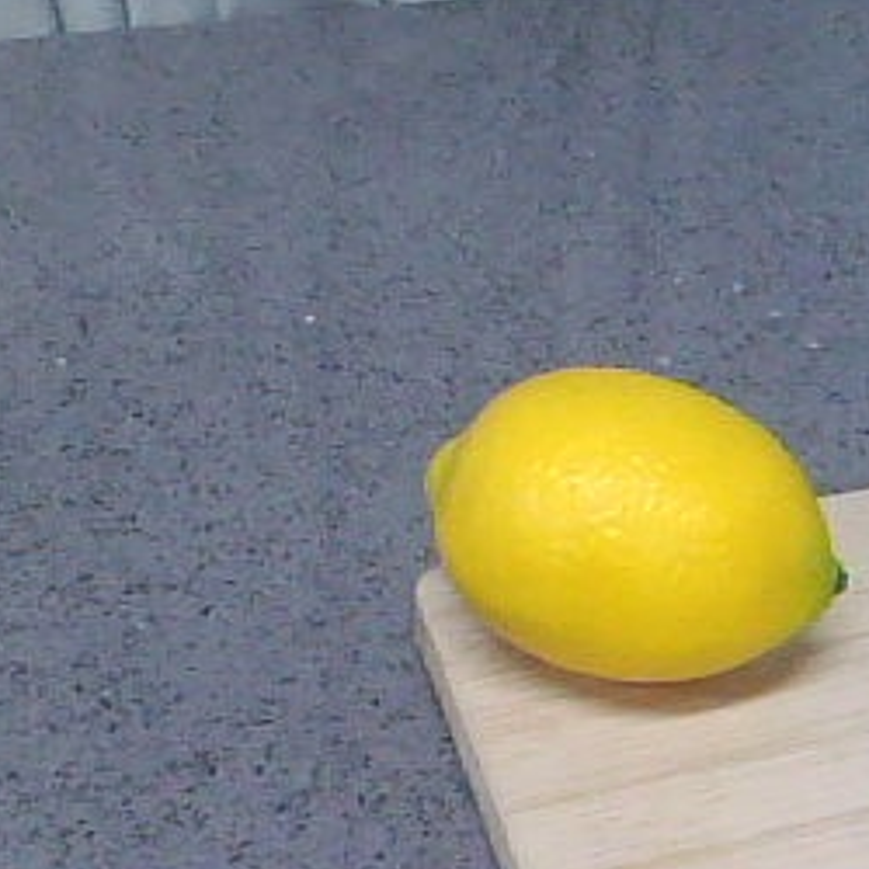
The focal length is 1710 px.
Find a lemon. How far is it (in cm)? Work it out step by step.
Position in the image: (630, 526)
Endpoints: (457, 581), (800, 466)
Apparent span = sqrt((800 - 457)**2 + (581 - 466)**2) = 362 px
Real span ~ 7.6 cm
Depth = focal length * real span / apparent span = 1710 * 7.6 / 362 = 35.9 cm
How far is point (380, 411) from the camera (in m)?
0.479
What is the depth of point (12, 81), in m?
0.599
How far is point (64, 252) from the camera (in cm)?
52.9
